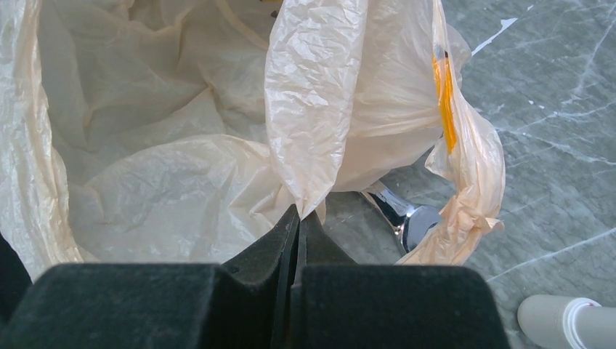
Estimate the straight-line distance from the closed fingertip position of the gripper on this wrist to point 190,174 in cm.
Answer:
10.5

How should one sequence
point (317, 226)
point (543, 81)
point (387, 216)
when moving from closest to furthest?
point (317, 226)
point (387, 216)
point (543, 81)

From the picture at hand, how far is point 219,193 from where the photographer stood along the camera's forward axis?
212 mm

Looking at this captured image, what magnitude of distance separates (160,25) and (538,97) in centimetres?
33.6

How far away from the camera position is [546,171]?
26.6 cm

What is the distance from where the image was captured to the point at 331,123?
0.408 ft

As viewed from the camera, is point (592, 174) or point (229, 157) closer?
point (229, 157)

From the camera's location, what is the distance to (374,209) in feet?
0.792

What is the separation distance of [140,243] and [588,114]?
1.291 ft

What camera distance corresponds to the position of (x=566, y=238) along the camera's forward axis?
24.8 cm

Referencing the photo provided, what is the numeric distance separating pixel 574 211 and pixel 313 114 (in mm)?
257

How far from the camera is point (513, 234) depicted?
0.245 m

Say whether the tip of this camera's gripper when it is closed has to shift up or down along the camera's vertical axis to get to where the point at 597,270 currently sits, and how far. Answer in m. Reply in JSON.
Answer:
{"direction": "down", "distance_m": 0.057}

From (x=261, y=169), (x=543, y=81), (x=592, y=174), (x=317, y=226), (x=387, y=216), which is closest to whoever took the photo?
(x=317, y=226)

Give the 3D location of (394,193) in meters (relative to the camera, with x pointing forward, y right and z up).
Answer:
(0.241, 0.062, -0.016)

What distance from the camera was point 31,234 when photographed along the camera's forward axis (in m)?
0.155

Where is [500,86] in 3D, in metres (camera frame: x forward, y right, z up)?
(0.289, 0.173, 0.080)

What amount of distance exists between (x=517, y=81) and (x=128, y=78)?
1.111 feet

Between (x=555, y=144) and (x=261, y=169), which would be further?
(x=555, y=144)

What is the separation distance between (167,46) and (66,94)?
79 millimetres

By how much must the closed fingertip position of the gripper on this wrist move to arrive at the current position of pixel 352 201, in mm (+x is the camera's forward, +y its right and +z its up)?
(92, 35, -3)

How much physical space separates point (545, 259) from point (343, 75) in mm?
229

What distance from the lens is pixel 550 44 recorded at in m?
0.312

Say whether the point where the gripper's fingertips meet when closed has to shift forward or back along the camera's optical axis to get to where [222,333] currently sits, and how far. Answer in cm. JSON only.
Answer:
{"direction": "back", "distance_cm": 11.3}

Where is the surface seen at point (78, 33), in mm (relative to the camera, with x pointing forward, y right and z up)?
(227, -171, 101)

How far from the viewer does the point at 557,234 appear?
0.815 ft

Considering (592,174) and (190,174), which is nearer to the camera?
(190,174)
